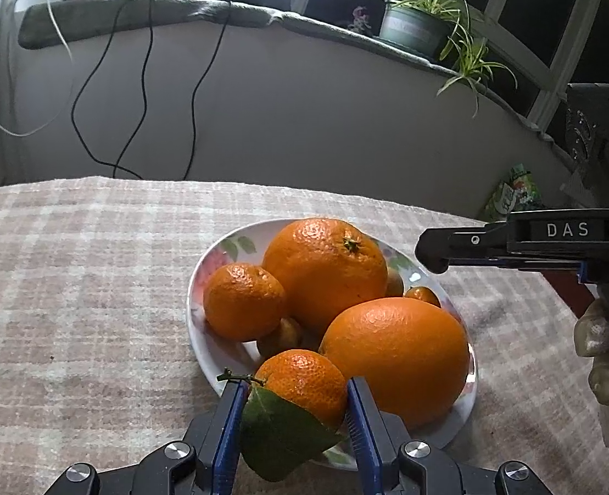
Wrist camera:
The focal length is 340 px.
Which is closer to the camera if you compare the small mandarin near [304, 383] and the pink checked tablecloth near [29, 319]?

the small mandarin

What's the distance from my viewpoint to the potted plant near [414, 28], in inches?

22.6 inches

what depth is the green leaf near [278, 437] at
I need it in inches.

3.8 inches

